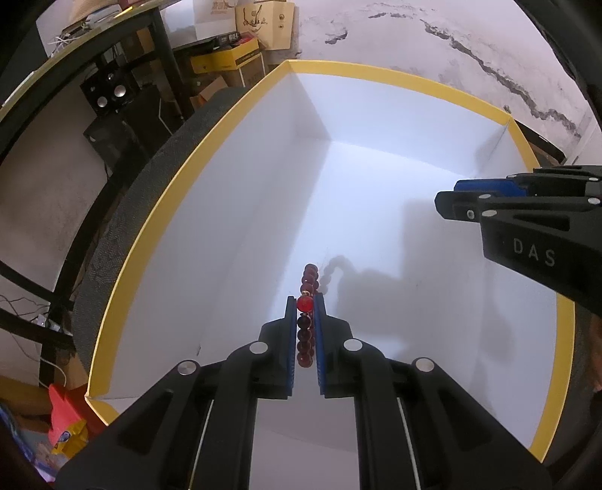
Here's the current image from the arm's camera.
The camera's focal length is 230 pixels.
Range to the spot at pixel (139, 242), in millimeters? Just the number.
92
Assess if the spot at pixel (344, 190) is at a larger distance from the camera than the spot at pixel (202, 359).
yes
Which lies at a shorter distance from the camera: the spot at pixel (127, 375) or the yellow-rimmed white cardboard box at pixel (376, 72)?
spot at pixel (127, 375)
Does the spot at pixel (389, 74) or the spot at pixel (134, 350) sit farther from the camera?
spot at pixel (389, 74)
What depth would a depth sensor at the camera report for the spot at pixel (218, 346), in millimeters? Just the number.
163
